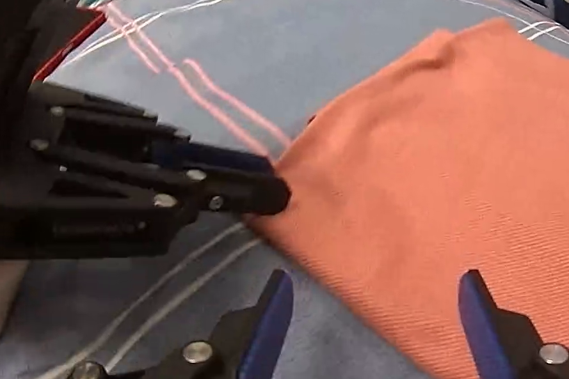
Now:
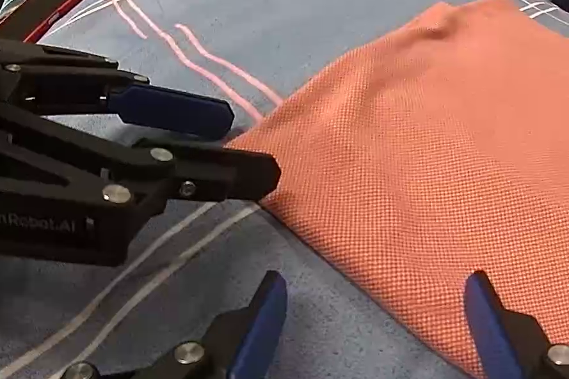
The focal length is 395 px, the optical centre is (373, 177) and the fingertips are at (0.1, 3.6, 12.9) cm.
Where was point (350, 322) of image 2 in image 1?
[346, 342]
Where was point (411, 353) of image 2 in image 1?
[403, 373]
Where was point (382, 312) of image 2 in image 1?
[376, 336]
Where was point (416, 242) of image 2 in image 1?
[410, 269]
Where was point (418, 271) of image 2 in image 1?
[412, 296]
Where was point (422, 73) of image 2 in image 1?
[420, 103]
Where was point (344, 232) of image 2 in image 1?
[343, 260]
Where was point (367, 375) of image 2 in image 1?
out of view
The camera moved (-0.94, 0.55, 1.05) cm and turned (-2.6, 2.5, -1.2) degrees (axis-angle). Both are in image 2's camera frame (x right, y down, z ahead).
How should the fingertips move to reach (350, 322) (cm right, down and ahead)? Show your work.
In image 1: (346, 342)
Lens distortion: small
With the camera's turn undone = (346, 342) rotated by (2.6, -2.5, 1.2) degrees = (326, 321)
Shift in x = 326 - 350 = -24 px
Pixels from centre = 326 - 373 = -47 px
Depth = (focal length × move right - pixels from centre × move ahead) / shift = (395 × (-0.94) - (-47) × 1.05) / (-24) = (-371.3 - (-49.35)) / (-24) = -321.95 / (-24) = 13.4 cm
Right of the camera ≈ -0.8 cm
Down from the camera ≈ 5.2 cm
Offset = (right, down, depth) - fingertips = (-0.8, 5.2, 13.4) - (0.1, 3.6, 12.9) = (-0.9, 1.6, 0.5) cm
If I closed now, would that point be between the fingertips? maybe
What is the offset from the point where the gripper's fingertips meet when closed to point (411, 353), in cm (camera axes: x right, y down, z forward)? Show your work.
In image 1: (403, 373)
Lens distortion: large, but it mostly cancels out here
With the camera's turn undone = (403, 373) rotated by (2.6, -2.5, 1.2) degrees = (381, 351)
Shift in x = 381 - 411 = -30 px
Pixels from centre = 381 - 373 = 8 px
Depth = (focal length × move right - pixels from centre × move ahead) / shift = (395 × (-0.94) - 8 × 1.05) / (-30) = (-371.3 - 8.4) / (-30) = -379.7 / (-30) = 12.7 cm
Right of the camera ≈ 1.3 cm
Down from the camera ≈ 6.1 cm
Offset = (right, down, depth) - fingertips = (1.3, 6.1, 12.7) - (0.1, 3.6, 12.9) = (1.2, 2.5, -0.2) cm
If I closed now, would that point be between the fingertips? no
